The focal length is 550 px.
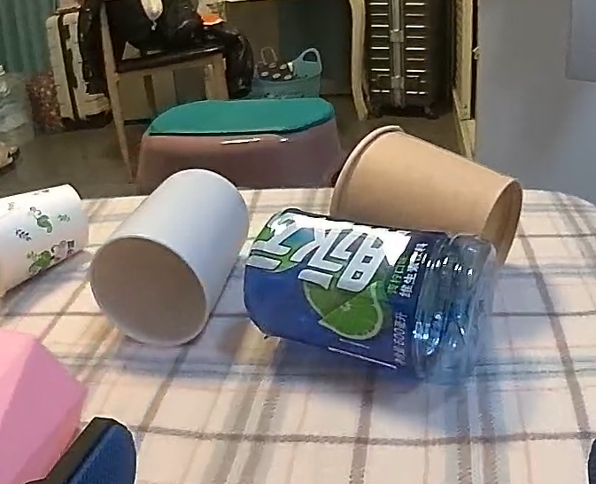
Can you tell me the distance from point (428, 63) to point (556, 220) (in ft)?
6.568

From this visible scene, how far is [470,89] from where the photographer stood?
186.1 centimetres

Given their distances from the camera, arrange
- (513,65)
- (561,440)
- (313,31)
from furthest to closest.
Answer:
(313,31), (513,65), (561,440)

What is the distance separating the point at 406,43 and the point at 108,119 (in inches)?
61.43

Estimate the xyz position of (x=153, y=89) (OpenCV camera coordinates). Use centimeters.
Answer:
(-65.8, -67.9, 233.7)

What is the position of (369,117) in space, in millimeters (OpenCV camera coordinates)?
(309, -552, 2362)

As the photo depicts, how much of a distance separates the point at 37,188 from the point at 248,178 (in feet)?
5.299

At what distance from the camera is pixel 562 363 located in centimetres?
24.6

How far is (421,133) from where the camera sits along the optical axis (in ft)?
6.937

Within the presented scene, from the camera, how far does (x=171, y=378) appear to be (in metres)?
0.272

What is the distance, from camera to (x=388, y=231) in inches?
9.59

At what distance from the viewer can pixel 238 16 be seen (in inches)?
94.89

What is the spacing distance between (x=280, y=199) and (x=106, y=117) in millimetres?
2536

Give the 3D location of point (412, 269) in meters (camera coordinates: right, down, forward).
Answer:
(0.047, 0.011, 0.224)

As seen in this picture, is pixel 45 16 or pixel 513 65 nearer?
pixel 513 65

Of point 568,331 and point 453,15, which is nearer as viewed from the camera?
point 568,331

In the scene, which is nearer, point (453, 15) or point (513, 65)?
point (513, 65)

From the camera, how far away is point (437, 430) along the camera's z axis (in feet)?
0.731

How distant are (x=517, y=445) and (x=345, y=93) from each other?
2.384 meters

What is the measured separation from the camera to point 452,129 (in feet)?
6.982

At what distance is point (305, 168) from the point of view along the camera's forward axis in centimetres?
79.8

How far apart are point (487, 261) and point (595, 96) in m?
1.081

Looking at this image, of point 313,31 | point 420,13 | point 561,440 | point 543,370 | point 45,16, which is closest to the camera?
point 561,440
